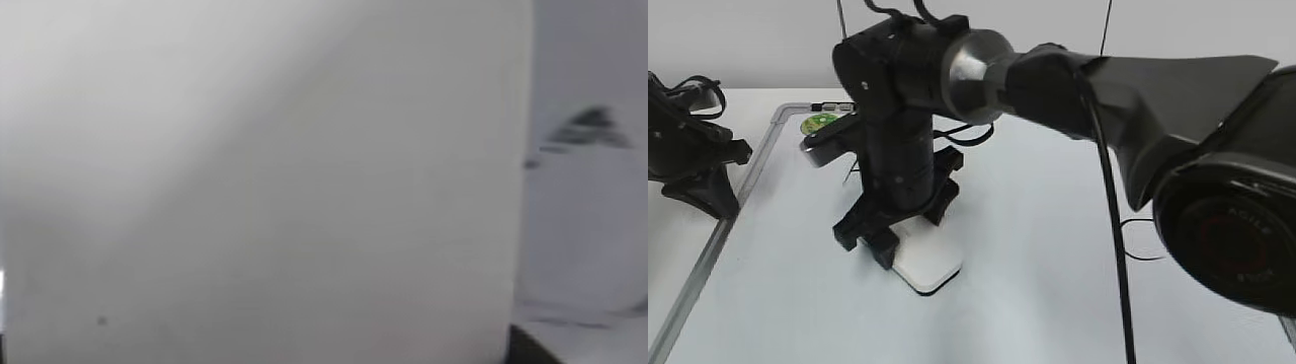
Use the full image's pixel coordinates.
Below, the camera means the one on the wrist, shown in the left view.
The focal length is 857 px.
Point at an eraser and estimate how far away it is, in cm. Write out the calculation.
Location: (256, 258)
Opposite edges: (6, 270), (514, 270)
Size in pixels = 514 - 6 = 508 px
True size ~ 5.9 cm
Depth = focal length * true size / size in pixels = 857 * 5.9 / 508 = 10.0 cm
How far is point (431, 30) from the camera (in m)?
0.10
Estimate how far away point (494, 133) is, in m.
0.10
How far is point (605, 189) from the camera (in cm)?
14.3
